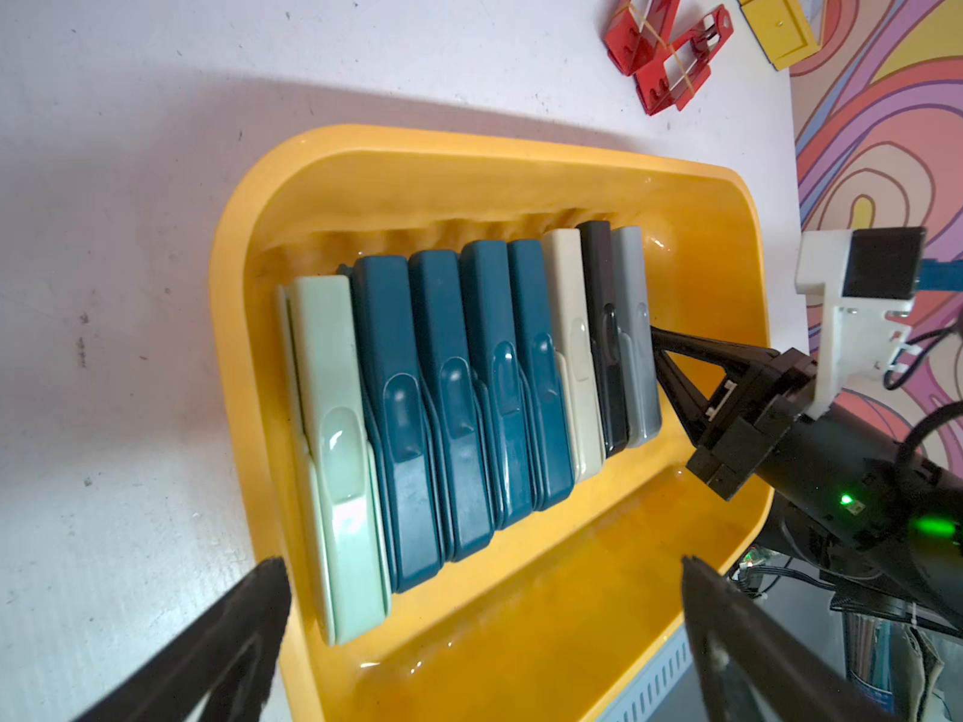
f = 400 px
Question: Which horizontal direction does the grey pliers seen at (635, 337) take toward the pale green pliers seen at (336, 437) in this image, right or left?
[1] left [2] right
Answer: 1

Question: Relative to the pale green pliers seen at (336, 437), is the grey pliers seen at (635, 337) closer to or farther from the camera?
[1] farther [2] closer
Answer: 1

